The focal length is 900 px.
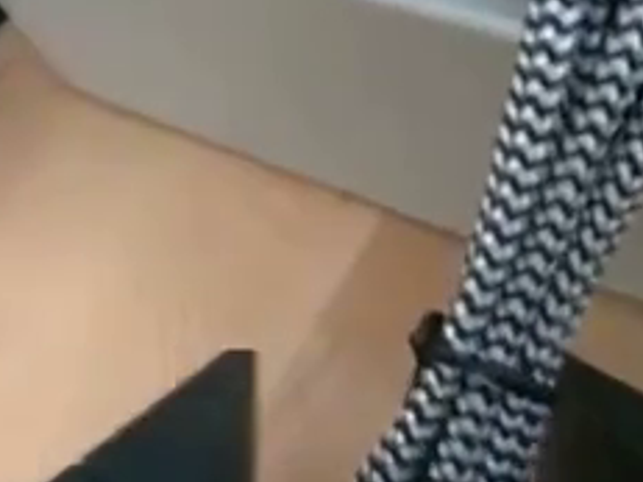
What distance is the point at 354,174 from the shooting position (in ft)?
0.467

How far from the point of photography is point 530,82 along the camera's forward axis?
0.257 ft

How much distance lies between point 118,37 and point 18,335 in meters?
0.053

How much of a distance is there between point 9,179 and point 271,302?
5.9 centimetres

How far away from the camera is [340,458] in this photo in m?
0.133

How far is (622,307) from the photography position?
0.138 meters

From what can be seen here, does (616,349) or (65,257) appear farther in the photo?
(65,257)

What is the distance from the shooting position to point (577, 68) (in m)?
0.077

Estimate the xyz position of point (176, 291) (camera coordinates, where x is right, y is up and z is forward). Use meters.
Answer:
(-0.024, -0.008, 0.152)

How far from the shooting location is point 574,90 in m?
0.078

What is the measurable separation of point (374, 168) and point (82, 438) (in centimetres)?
6.2

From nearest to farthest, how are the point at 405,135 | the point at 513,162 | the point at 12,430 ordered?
the point at 513,162 → the point at 405,135 → the point at 12,430

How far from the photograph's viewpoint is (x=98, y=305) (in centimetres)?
15.3

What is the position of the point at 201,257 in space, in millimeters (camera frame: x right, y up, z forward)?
(-20, -3, 154)

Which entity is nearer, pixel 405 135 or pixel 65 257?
pixel 405 135

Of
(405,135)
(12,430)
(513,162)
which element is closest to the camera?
(513,162)

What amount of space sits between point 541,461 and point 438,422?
21 mm

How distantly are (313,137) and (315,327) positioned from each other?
30 mm

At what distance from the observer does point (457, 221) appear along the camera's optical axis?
13.8 cm

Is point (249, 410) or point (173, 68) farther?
point (173, 68)

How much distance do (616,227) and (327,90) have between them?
0.054m

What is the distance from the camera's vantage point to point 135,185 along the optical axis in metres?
0.164

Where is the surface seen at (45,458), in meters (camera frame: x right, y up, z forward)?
(-0.043, -0.034, 0.141)
